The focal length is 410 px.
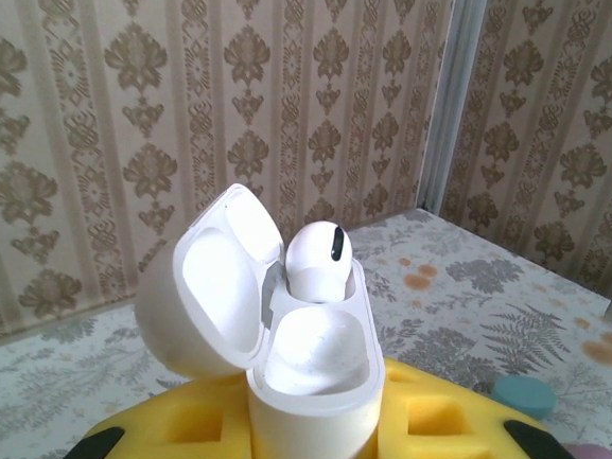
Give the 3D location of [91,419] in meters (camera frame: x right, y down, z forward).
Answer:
(-0.203, 0.180, 0.388)

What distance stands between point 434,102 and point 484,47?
12.6 cm

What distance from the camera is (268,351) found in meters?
0.067

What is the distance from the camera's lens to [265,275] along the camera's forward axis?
8.4 centimetres

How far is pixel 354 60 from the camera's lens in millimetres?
646

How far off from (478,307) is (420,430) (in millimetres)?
552

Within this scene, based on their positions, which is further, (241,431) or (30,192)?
(30,192)

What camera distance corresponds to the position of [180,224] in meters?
0.582

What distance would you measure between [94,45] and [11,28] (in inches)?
2.87

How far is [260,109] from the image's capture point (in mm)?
584

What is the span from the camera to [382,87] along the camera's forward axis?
70.4 cm

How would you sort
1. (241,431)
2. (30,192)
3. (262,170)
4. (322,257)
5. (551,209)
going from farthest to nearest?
(551,209) → (262,170) → (30,192) → (322,257) → (241,431)

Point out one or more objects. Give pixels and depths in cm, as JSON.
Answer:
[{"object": "white charging case", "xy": [315, 370], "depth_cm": 6.7}, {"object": "lid", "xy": [207, 285], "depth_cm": 6.1}, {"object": "seated earbud", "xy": [317, 257], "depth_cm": 8.7}]

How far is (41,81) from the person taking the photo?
42.0 cm

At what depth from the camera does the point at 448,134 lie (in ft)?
2.671

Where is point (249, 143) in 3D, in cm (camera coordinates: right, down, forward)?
(-8.1, -12.4, 59.6)

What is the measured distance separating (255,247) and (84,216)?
1.593ft

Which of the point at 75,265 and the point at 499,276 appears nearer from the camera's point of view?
the point at 75,265
